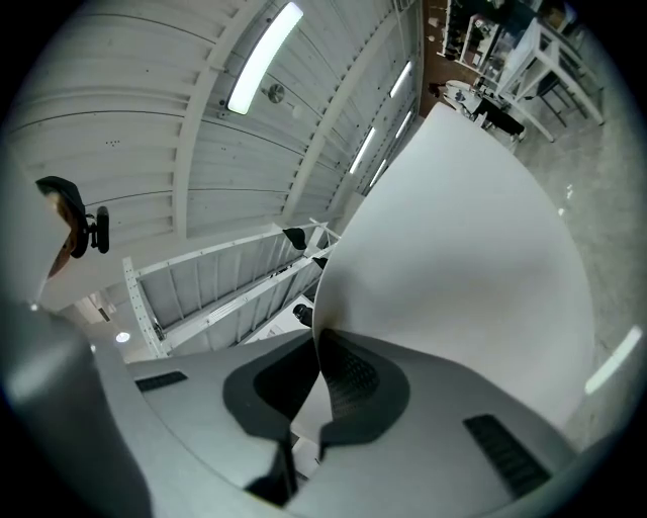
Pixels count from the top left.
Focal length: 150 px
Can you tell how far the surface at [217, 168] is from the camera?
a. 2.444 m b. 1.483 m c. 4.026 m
b
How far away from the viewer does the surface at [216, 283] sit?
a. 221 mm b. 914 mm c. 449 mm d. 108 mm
b
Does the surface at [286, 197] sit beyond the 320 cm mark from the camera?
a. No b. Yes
a
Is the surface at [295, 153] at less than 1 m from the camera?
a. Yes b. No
b
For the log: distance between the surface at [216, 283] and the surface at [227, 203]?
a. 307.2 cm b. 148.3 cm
b
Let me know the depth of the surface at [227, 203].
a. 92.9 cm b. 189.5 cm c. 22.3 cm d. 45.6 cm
b
